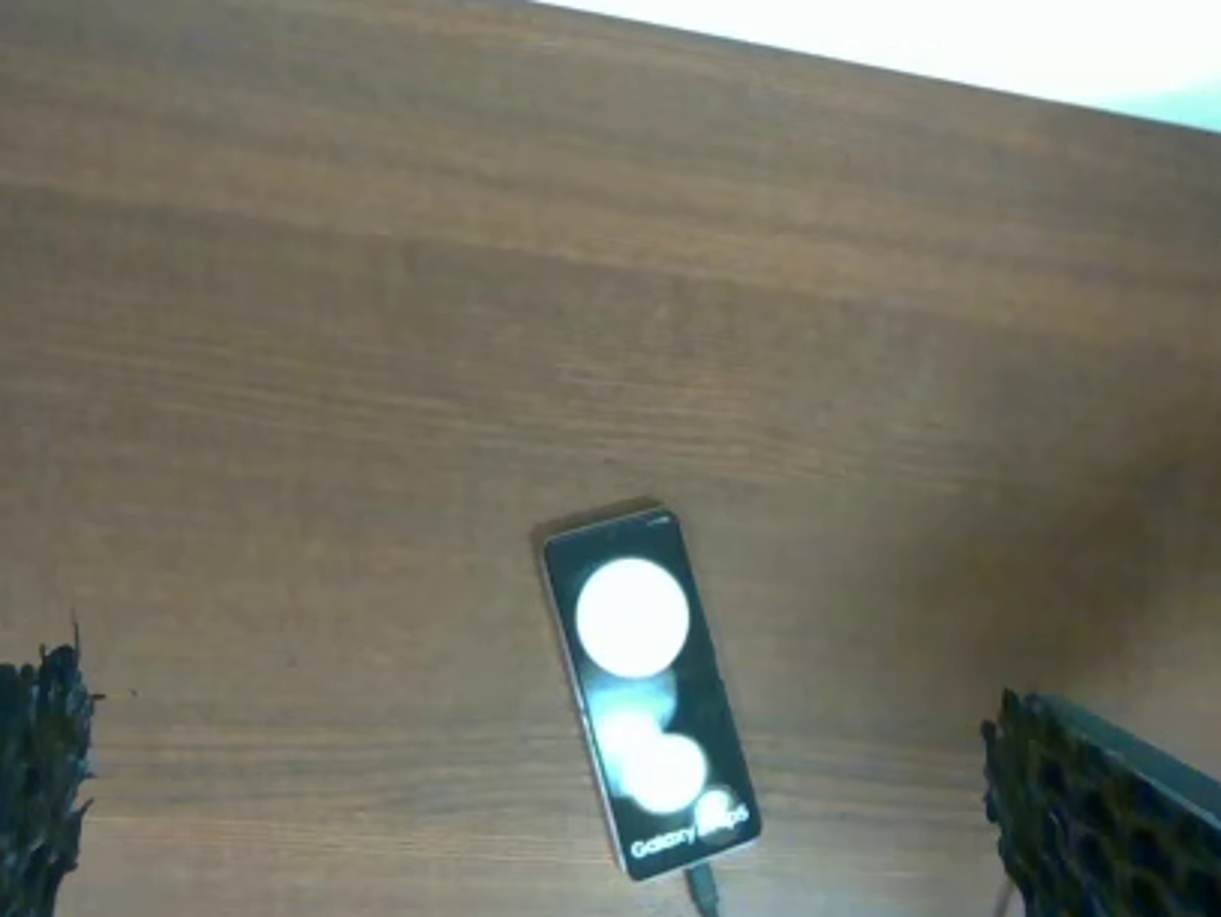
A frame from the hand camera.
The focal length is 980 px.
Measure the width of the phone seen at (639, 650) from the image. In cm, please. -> 6.8 cm
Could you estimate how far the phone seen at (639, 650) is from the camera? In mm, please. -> 473 mm
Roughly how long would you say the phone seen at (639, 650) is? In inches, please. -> 6.5 in
